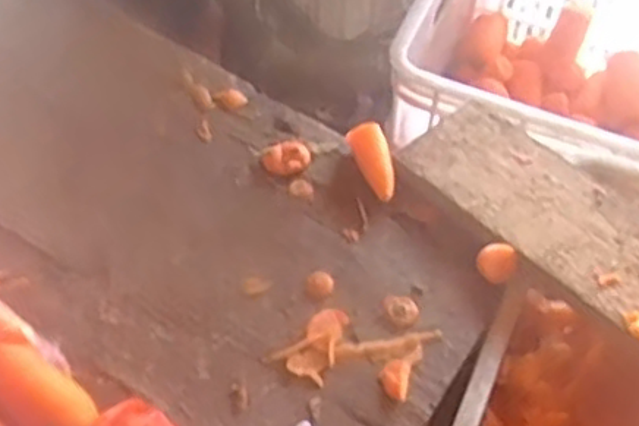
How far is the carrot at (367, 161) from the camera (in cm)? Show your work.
Endpoints: (354, 127), (391, 200)
Real size ≈ 6.5 cm
Size in the image = √((391 - 354)² + (200 - 127)²) = 82 px
Focal length ≈ 850 px
Depth = focal length · real size / size in the image = 850 · 6.5 / 82 = 67.4 cm
